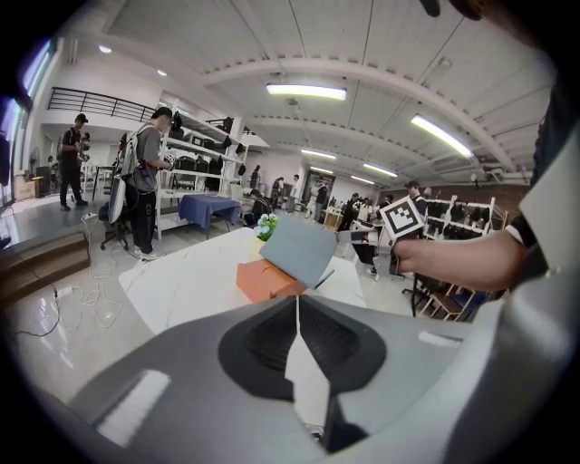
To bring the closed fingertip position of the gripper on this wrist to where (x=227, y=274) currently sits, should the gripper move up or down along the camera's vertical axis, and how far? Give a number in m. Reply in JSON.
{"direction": "down", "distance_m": 0.088}

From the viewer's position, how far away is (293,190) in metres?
5.079

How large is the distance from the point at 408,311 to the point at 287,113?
180.72 inches

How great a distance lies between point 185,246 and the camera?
162.3 cm

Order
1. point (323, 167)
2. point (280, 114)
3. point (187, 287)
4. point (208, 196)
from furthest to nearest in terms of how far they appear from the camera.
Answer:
point (323, 167), point (280, 114), point (208, 196), point (187, 287)

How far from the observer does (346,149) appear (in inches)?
159.25

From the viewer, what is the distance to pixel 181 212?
180.6 centimetres

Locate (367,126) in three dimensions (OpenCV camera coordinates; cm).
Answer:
(167.4, -234.6, 239.0)

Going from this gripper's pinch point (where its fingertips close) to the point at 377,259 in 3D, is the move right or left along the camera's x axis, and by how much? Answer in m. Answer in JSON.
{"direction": "right", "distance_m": 0.175}

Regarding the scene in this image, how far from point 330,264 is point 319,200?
4425 millimetres

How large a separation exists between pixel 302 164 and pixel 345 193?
1.993 m

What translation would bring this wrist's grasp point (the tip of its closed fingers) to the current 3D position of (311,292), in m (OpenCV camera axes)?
(0.054, 0.151, 0.319)

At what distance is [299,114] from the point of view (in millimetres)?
2628

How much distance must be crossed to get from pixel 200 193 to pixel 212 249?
2246 mm

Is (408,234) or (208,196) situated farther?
(208,196)

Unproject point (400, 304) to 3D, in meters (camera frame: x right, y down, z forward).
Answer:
(1.536, 1.050, 1.517)

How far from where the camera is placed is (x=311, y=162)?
4902 mm

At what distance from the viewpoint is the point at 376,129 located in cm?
234.8

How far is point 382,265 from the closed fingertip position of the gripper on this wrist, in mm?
235

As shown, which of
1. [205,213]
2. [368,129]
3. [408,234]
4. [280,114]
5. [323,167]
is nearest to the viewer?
[408,234]

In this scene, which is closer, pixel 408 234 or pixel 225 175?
pixel 408 234

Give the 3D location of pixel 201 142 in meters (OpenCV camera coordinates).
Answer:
(-1.551, -1.506, 1.834)

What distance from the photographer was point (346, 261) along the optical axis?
730 millimetres

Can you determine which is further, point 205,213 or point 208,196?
point 208,196

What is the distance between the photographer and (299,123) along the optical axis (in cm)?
299.8

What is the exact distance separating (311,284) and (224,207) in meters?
2.045

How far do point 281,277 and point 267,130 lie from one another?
5.073 m
